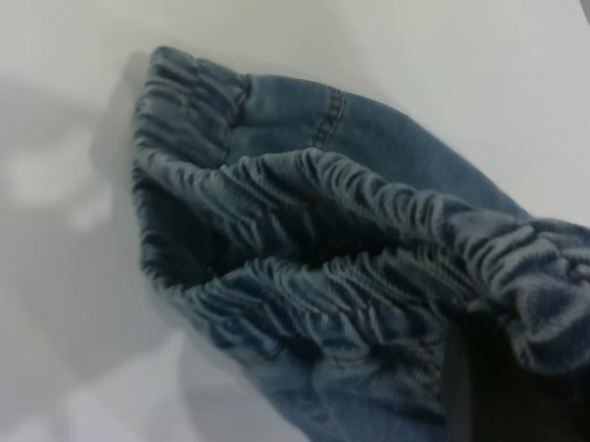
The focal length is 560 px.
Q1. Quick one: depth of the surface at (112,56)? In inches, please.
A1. 9.4

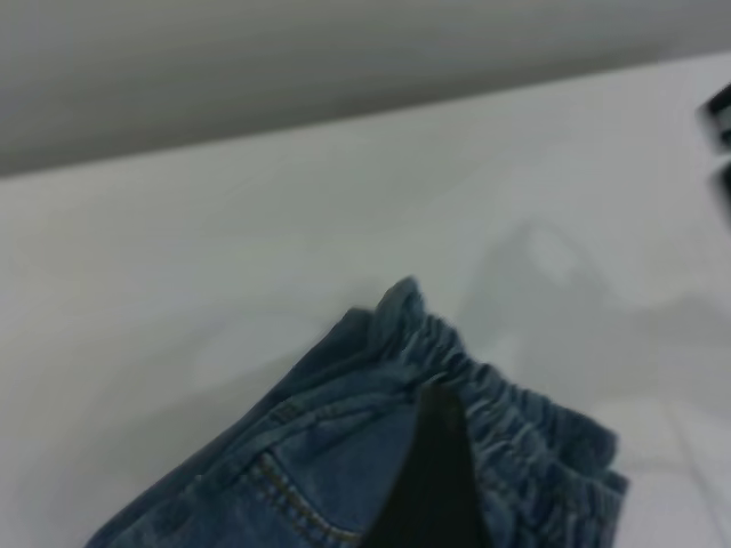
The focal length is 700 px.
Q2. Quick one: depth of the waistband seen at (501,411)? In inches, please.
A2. 15.9

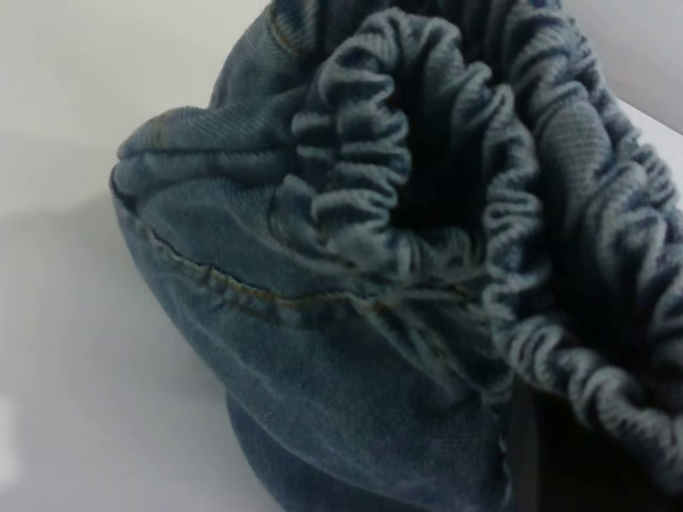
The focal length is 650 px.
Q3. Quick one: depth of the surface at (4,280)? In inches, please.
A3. 11.9

